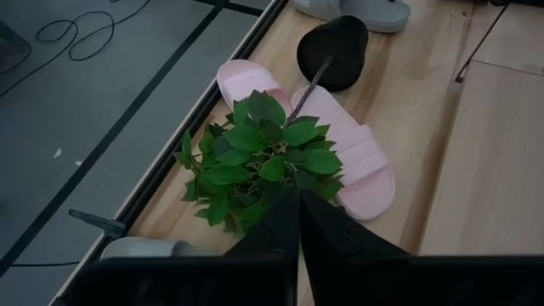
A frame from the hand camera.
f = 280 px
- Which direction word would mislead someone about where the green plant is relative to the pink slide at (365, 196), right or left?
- Right
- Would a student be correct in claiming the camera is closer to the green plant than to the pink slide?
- Yes
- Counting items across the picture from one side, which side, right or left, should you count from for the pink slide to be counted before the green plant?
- Right
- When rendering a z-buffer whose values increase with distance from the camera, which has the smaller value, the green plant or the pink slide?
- The green plant
